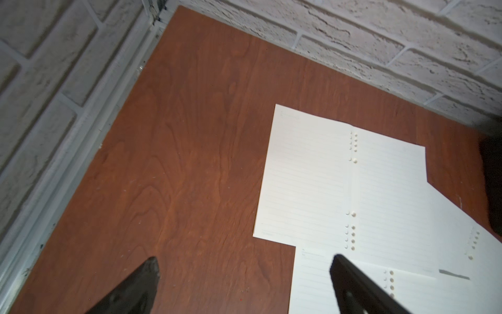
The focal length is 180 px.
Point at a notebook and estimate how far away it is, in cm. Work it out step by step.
Location: (344, 193)
Opposite edges: (264, 170), (428, 208)
Apparent size = sqrt((428 - 264)**2 + (208 - 170)**2) = 168 px
Physical size ~ 30.2 cm
Distance from the camera = focal length * physical size / apparent size = 180 * 30.2 / 168 = 32.4 cm
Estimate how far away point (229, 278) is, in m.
0.241
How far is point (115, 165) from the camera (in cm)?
26.1
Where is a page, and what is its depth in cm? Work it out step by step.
Location: (304, 203)
Opposite edges: (298, 244), (320, 117)
Apparent size = sqrt((320 - 298)**2 + (244 - 117)**2) = 129 px
Physical size ~ 21.0 cm
Distance from the camera = focal length * physical size / apparent size = 180 * 21.0 / 129 = 29.3 cm
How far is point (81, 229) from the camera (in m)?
0.233
